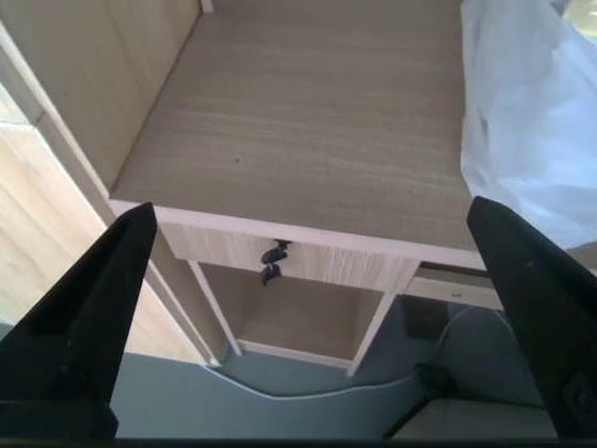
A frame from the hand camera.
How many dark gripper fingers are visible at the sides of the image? Two
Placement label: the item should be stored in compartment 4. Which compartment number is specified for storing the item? Compartment 4
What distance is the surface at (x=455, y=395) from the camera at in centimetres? 99.7 centimetres
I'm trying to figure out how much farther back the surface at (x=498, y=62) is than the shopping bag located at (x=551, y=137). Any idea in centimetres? 6.5 centimetres
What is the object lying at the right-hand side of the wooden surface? It is a white bag that appears to be made of thin plastic.
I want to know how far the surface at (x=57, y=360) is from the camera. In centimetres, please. 7.2 centimetres
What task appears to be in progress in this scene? Unclear; nothing is being held
